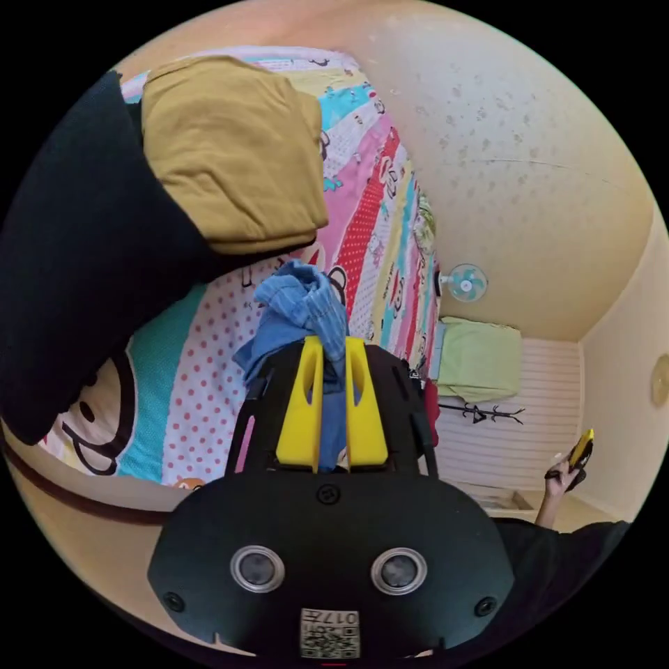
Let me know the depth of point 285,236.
0.251 m
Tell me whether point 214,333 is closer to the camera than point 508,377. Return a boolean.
true
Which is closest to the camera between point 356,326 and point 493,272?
point 356,326
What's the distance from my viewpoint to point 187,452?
0.199 m
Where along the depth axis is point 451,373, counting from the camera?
2.283 m
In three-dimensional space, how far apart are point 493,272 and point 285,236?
2.106 m
